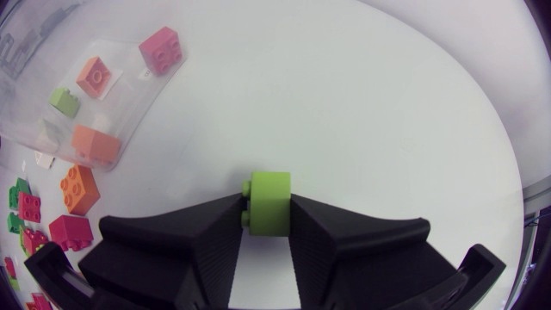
The lime brick at pixel (268,204) lies at roughly 8.8cm from the camera.
The difference in camera distance, point (139,86) minus point (125,152), is 2.4cm.
For point (386,93) versus point (156,64), closer to the camera is point (156,64).
Along the camera's viewing axis, point (212,89) is 14.9cm out.
Point (397,92) lies at roughly 15.8cm from the camera.
